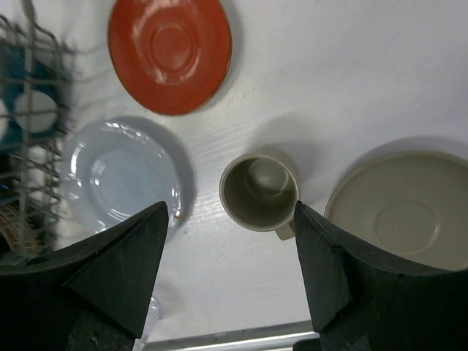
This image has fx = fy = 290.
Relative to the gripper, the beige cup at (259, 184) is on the right.
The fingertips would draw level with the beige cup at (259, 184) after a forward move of 0.09 meters.
